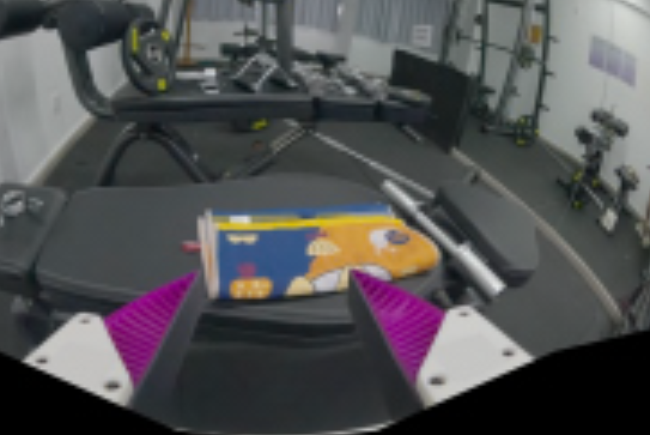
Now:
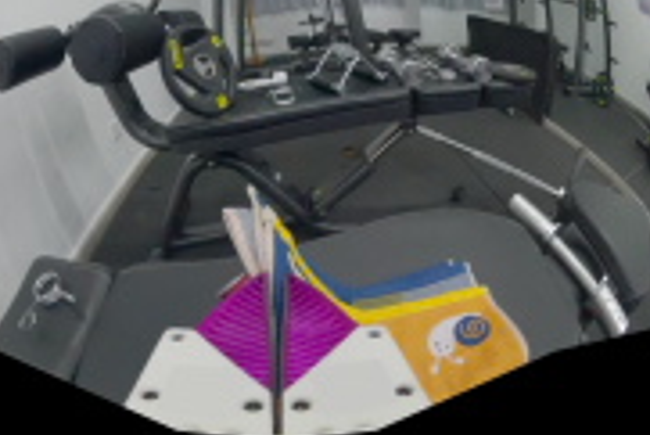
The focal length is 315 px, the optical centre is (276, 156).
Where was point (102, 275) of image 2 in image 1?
[59, 194]
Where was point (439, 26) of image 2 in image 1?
[368, 56]
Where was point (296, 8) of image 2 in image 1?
[234, 19]
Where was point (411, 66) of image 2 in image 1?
[318, 79]
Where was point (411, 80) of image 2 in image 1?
[315, 90]
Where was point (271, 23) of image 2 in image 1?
[208, 29]
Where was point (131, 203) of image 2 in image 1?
[59, 173]
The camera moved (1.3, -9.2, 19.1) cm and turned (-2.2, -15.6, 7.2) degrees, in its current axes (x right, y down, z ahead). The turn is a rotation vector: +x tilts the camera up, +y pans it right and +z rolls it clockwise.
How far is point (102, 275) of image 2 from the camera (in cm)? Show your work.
In image 1: (59, 194)
Lens distortion: too large to triangulate
Estimated depth ~ 42.7 cm
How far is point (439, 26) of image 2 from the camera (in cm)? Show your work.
In image 1: (368, 56)
Lens distortion: too large to triangulate
Estimated depth ~ 429.4 cm
